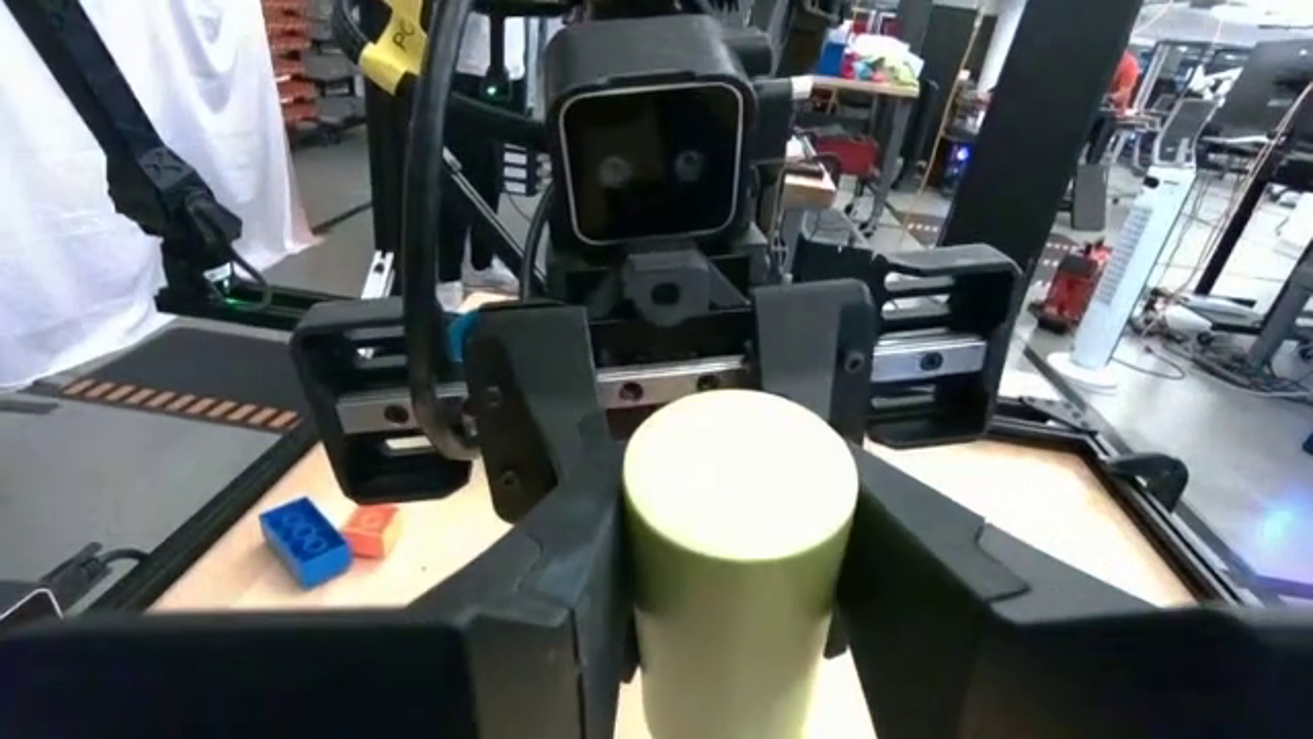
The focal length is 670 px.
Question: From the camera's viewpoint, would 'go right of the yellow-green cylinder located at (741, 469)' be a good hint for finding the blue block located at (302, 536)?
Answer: No

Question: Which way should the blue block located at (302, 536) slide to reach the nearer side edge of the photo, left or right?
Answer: Left

